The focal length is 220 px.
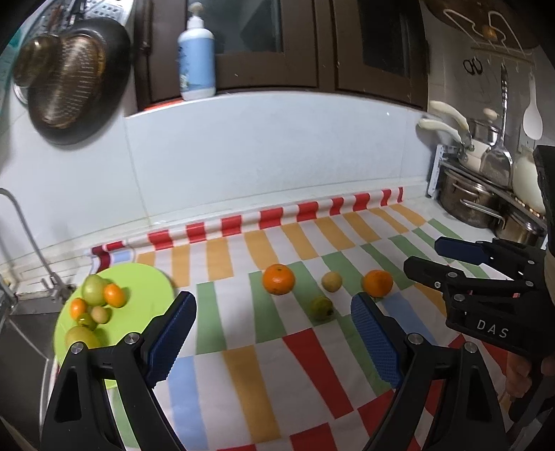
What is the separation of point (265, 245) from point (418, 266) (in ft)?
0.88

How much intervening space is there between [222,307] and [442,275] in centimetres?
24.5

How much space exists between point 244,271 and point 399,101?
0.58m

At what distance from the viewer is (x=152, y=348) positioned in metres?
0.06

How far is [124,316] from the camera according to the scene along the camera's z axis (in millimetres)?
229

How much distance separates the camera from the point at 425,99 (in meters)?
0.48

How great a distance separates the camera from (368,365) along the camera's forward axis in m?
0.18

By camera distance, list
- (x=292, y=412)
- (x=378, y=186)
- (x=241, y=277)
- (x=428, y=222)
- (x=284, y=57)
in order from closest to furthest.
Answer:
(x=292, y=412), (x=241, y=277), (x=284, y=57), (x=428, y=222), (x=378, y=186)

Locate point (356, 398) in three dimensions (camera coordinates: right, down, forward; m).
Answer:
(0.078, 0.166, 0.152)

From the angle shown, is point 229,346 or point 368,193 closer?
point 229,346

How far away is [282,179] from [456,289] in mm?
350

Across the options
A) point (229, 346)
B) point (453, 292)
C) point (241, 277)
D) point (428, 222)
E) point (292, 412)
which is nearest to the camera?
point (453, 292)

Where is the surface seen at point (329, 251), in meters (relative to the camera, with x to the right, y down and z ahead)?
(0.087, 0.042, 0.354)

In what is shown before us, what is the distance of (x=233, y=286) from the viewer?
29.3cm

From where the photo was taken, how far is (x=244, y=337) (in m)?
0.22

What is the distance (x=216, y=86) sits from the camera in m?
0.34

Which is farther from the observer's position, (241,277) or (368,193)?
(368,193)

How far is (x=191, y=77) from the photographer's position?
0.27 metres

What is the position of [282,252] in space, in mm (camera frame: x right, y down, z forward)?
(8, 44, 355)

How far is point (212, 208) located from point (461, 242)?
0.38m

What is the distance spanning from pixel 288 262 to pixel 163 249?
9.15 inches

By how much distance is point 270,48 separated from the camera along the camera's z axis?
1.090 ft
